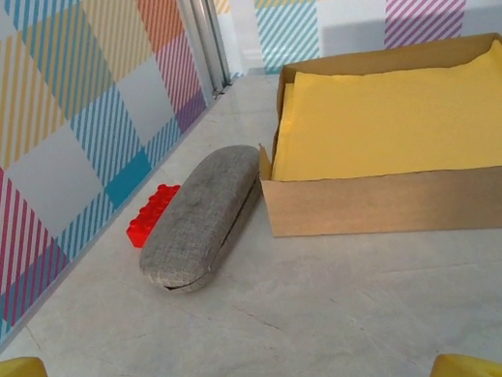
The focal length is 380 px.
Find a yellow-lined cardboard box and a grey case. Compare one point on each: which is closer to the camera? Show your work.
Yellow-lined cardboard box: pixel (494, 196), depth ~ 24.3 cm
Grey case: pixel (189, 242), depth ~ 27.6 cm
Compare the depths: 24.3 < 27.6
Closer to the camera: yellow-lined cardboard box
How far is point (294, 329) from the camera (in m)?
0.242
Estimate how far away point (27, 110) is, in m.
0.351
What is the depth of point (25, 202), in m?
0.361
